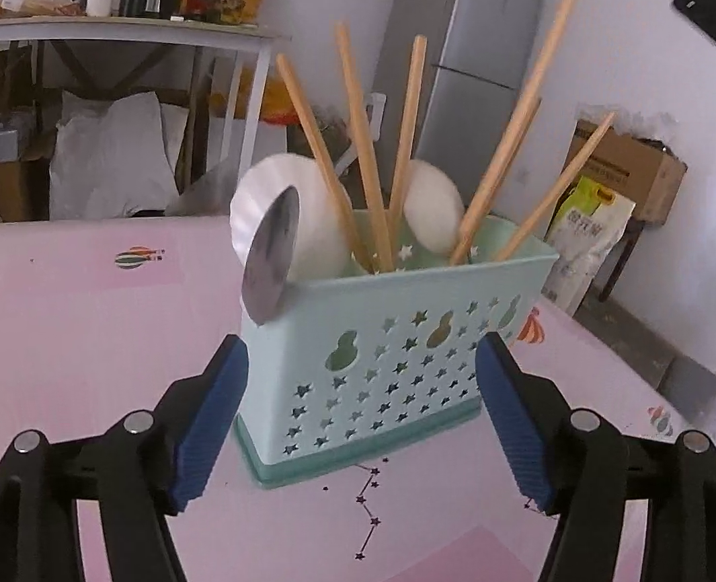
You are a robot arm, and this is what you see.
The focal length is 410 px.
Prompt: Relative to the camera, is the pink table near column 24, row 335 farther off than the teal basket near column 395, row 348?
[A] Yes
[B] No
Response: A

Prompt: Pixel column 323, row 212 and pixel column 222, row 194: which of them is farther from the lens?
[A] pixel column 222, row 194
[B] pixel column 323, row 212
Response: A

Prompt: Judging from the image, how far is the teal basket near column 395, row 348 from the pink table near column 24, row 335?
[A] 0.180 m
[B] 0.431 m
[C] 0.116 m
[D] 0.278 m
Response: D

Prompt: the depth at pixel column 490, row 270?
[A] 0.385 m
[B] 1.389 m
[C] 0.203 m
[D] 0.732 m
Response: C

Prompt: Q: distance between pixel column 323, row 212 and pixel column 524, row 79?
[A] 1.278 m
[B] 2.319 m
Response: B

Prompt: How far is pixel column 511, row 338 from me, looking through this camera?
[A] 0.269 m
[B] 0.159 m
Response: A

